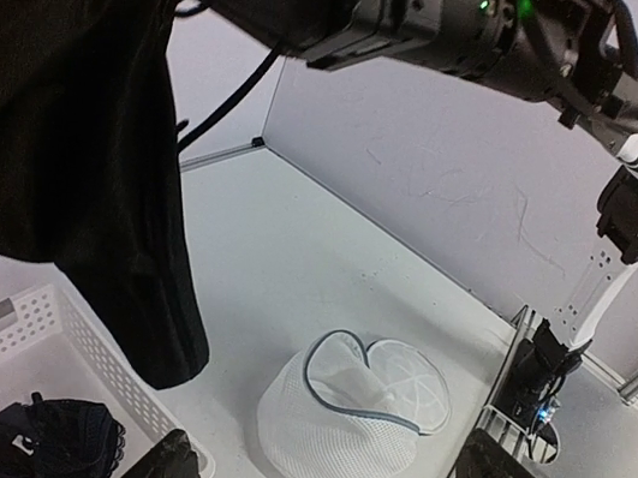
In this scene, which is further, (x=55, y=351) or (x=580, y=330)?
(x=580, y=330)

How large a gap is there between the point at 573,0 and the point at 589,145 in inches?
22.27

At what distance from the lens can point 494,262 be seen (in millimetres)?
782

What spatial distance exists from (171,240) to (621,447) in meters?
0.82

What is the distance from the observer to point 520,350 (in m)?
0.67

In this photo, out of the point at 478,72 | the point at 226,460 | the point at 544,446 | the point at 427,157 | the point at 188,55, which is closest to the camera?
the point at 478,72

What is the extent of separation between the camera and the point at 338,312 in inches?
25.20

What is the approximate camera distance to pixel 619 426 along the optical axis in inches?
23.12

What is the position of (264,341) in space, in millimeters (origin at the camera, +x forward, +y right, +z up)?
(553, -75, -142)

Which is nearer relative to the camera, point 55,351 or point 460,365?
point 55,351

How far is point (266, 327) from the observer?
22.61 inches

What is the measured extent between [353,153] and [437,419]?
59.3 centimetres

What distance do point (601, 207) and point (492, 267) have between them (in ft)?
1.35

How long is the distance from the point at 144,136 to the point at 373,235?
0.71m

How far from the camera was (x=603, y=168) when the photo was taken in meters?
0.59

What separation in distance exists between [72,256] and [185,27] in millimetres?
653

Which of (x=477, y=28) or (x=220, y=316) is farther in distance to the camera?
(x=220, y=316)

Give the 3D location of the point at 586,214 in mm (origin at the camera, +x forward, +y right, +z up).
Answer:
(634, 484, 46)

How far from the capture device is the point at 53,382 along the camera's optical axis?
396 mm

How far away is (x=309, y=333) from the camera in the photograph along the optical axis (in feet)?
1.93

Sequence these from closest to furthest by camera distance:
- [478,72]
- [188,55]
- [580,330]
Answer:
[478,72], [580,330], [188,55]

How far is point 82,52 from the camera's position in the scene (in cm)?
12.4

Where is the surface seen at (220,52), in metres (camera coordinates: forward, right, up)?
(0.752, -0.199, 0.374)
